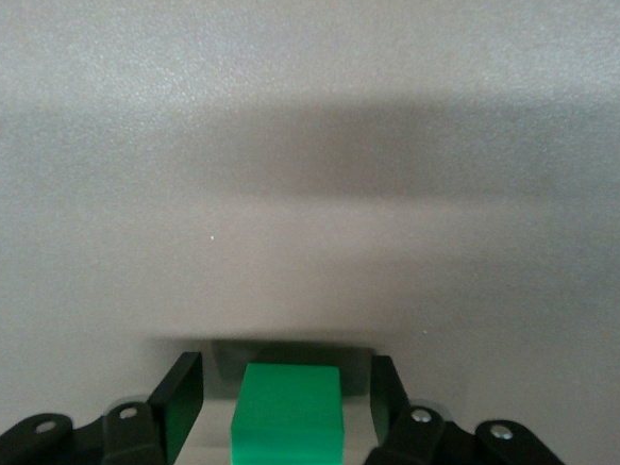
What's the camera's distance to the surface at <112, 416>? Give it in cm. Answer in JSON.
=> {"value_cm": 11.1}
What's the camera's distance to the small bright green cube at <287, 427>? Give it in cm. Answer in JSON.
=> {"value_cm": 12.2}
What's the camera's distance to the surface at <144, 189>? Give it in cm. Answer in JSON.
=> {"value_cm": 13.6}
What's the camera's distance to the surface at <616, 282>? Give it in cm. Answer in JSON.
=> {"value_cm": 13.7}
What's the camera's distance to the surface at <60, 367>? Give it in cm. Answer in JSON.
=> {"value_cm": 15.4}
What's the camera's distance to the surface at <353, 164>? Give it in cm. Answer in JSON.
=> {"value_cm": 13.1}
